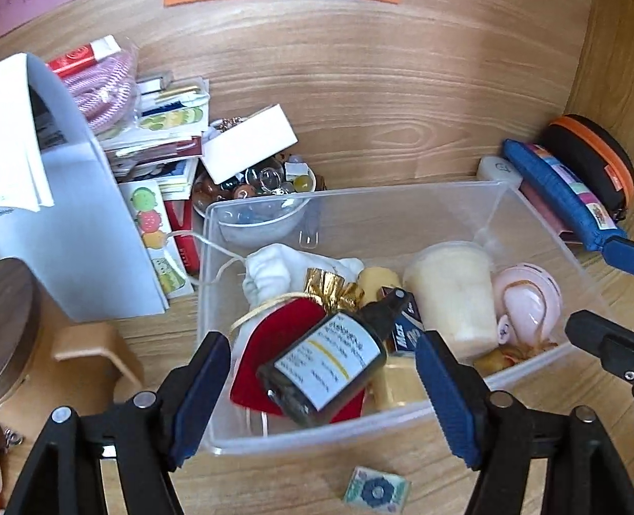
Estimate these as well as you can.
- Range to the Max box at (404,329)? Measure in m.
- 0.179 m
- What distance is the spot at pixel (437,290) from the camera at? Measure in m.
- 0.185 m
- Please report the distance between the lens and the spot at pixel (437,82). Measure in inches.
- 11.3 in
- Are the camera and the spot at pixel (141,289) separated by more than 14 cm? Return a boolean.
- True
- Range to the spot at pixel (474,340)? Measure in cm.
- 16.4 cm
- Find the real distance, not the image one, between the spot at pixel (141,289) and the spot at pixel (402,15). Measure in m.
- 0.332 m
